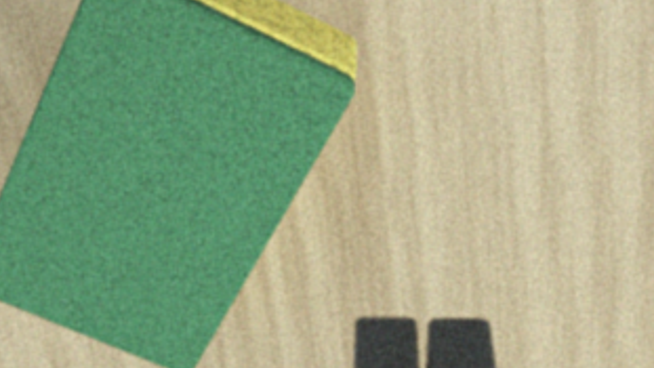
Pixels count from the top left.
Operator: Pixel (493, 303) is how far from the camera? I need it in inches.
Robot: I'd say 13.5 in.
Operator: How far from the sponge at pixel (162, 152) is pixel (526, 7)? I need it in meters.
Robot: That's roughly 0.104 m.
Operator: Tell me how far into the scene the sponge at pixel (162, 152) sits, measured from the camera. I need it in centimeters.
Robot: Estimated at 28.4 cm.
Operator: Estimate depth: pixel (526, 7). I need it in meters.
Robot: 0.294 m or so.
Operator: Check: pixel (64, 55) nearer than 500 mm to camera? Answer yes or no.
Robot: yes
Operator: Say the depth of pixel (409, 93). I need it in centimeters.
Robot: It's about 30.8 cm away.
